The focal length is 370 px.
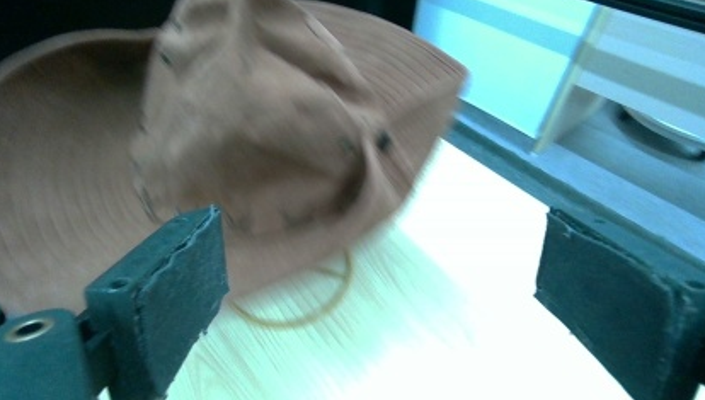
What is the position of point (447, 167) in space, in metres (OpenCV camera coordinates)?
(0.152, -0.052, 0.596)

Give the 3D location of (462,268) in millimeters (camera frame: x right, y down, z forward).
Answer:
(138, 85, 464)

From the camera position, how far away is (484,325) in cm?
41.2

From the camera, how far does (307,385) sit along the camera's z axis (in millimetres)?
361

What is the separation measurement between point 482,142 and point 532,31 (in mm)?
490

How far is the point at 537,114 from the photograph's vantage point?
1510mm

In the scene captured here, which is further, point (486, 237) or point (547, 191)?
point (547, 191)

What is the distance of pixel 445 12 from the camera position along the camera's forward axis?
59.34 inches

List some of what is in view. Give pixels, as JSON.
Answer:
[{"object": "thin yellow ring", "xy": [288, 324]}, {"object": "hat", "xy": [247, 138]}]

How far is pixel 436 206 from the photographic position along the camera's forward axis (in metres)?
0.536

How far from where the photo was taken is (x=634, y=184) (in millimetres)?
1524

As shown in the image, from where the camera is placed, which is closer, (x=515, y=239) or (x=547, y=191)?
(x=515, y=239)

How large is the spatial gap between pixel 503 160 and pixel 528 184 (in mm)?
158

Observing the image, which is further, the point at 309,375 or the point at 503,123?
the point at 503,123

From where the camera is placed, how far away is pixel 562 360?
390 mm

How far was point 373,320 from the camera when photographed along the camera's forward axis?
41.0 centimetres

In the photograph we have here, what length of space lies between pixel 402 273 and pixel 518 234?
17.9 cm

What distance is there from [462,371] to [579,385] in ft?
0.390
